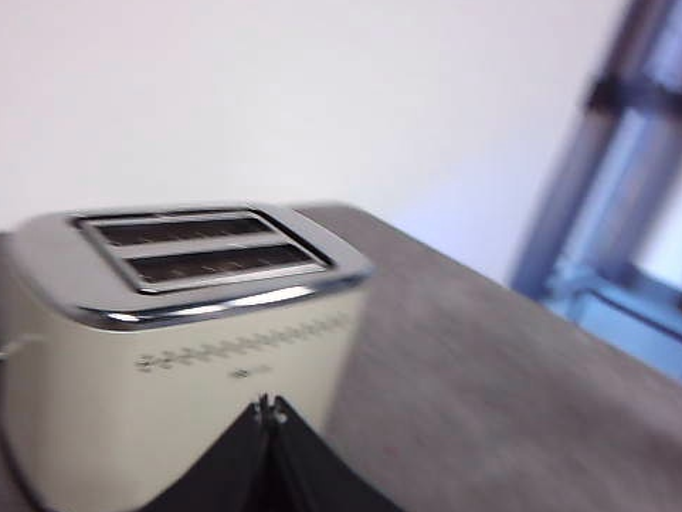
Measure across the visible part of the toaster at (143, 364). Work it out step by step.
Actual size: about 24.7 cm
Edge pixels: (4, 370), (345, 356)
Size in pixels = sqrt((345 - 4)^2 + (370 - 356)^2) = 341 px
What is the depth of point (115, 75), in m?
0.811
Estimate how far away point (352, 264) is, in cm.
48.5
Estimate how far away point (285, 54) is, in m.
0.950
